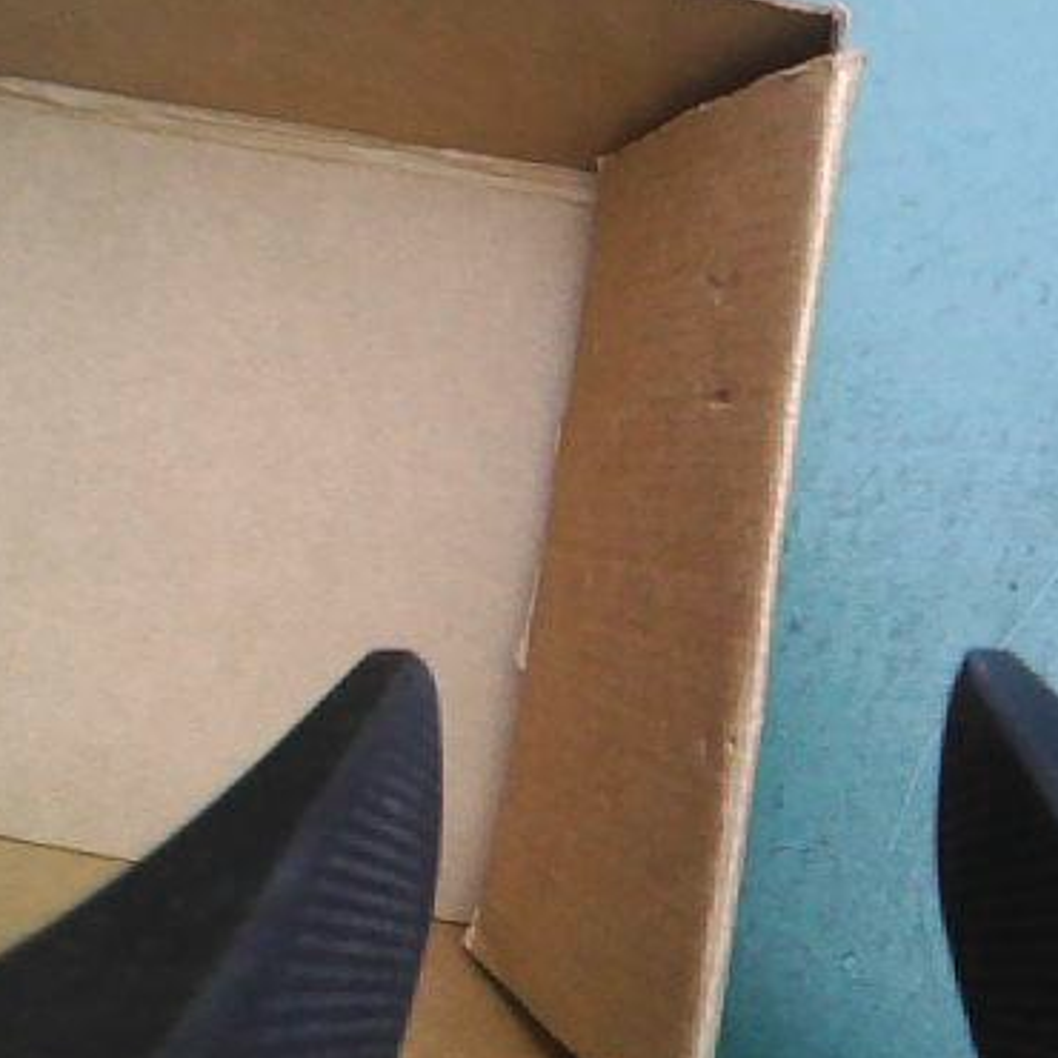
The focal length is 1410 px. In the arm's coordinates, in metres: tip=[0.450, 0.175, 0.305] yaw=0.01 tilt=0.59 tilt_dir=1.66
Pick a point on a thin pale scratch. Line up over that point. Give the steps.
Thin pale scratch: at (1047, 584)
Spot straight below the gripper: (704, 728)
Gap right in the image ≈ 0.078 m
Gap up in the image ≈ 0.032 m
Image right, in the arm's axes = (cos(yaw), sin(yaw)) = (cos(0.01), sin(0.01)) = (1.000, 0.010)
Image up, in the arm's axes = (-sin(yaw), cos(yaw)) = (-0.010, 1.000)
Move = gap right × image right + gap up × image up = 0.078 × (1.000, 0.010) + 0.032 × (-0.010, 1.000) = (0.078, 0.033) m
Target = tip + move = (0.450, 0.175) + (0.078, 0.033) = (0.528, 0.208) m
Length of the move = √(0.078² + 0.033²) = 0.085 m
Lined up before moving (within 0.02 m)? 0.085 ≥ 0.02, so no
